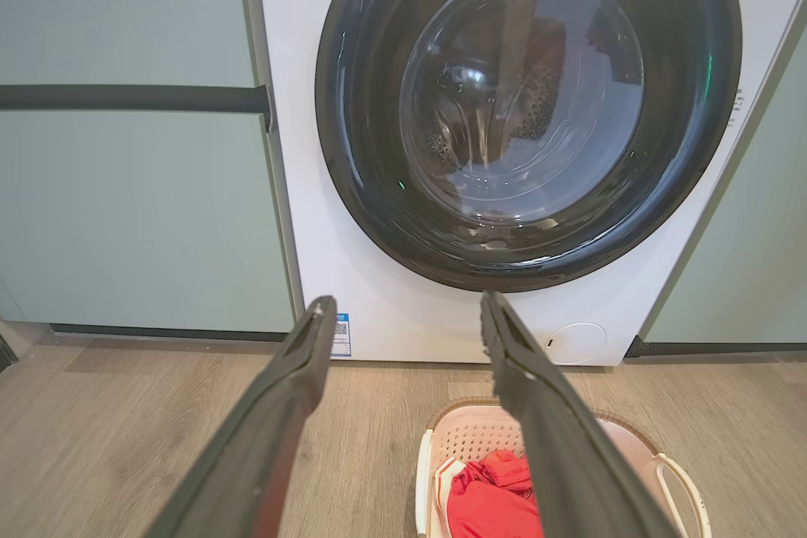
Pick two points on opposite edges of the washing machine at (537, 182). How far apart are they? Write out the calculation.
Actual span ≈ 60.5 cm
Endpoints: (285, 182), (716, 182)
Apparent span = 716 - 285 = 431 px
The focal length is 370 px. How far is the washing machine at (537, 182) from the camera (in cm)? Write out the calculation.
Depth = focal length · actual span / apparent span = 370 · 60.5 / 431 = 51.9 cm
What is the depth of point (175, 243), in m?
0.56
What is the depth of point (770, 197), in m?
0.54
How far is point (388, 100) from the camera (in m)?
0.45
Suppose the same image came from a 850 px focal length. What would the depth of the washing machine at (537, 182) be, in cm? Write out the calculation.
Depth = focal length · actual span / apparent span = 850 · 60.5 / 431 = 119.3 cm
